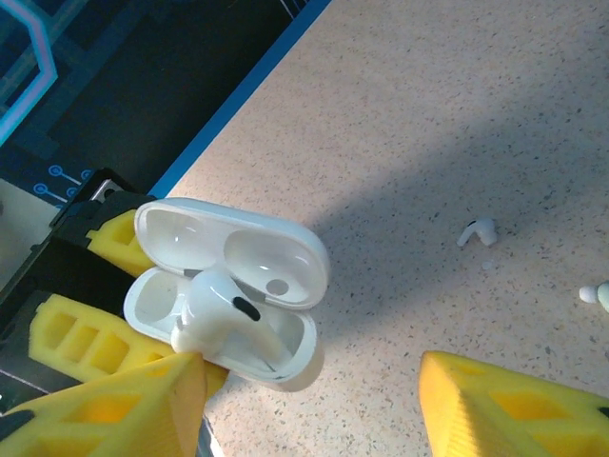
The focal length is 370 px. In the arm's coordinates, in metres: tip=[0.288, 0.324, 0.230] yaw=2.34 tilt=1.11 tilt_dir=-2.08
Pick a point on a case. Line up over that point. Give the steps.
Case: pixel (270, 263)
Where the gripper would land: (315, 372)
Error right in the image ~ -0.004 m
Error up in the image ~ 0.025 m
Image right, in the arm's axes = (cos(yaw), sin(yaw)) = (cos(2.34), sin(2.34)) = (-0.696, 0.718)
Image up, in the arm's axes = (-sin(yaw), cos(yaw)) = (-0.718, -0.696)
Move = error right * image right + error up * image up = -0.004 * (-0.696, 0.718) + 0.025 * (-0.718, -0.696) = (-0.015, -0.020) m
Target = tip + move = (0.288, 0.324) + (-0.015, -0.020) = (0.273, 0.304) m
Length of the move = sqrt((-0.015)**2 + (-0.020)**2) = 0.025 m
Lined up already (within 0.02 m)? 0.025 >= 0.02, so no
